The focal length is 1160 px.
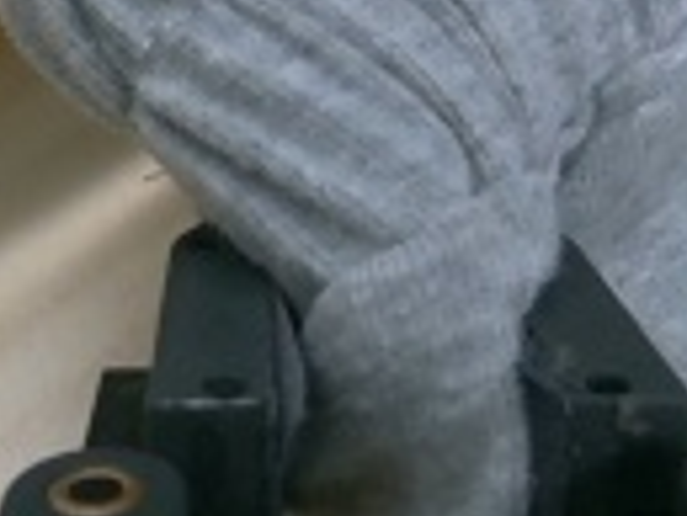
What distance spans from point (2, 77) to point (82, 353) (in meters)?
0.04

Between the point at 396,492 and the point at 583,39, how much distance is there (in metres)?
0.05

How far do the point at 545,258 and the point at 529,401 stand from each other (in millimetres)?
14

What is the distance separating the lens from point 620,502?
7.8 centimetres

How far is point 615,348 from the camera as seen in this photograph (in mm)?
84

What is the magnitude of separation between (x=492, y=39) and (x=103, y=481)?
0.173 feet

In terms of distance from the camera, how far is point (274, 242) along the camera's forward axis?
0.09 meters

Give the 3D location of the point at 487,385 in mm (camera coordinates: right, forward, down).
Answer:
(11, 88, 10)

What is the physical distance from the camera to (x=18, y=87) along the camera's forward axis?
163 mm

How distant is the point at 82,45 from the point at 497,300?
4.0 centimetres

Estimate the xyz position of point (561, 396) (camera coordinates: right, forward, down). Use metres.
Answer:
(0.015, 0.079, 0.009)

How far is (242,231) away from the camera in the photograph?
94mm

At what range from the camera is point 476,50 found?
0.327 ft

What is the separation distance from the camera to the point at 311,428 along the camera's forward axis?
9.4cm

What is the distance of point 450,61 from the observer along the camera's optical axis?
0.315 feet

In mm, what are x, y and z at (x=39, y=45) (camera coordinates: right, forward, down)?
(-27, 101, -19)

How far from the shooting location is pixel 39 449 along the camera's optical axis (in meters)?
0.14

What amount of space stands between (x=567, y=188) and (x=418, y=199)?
27 mm
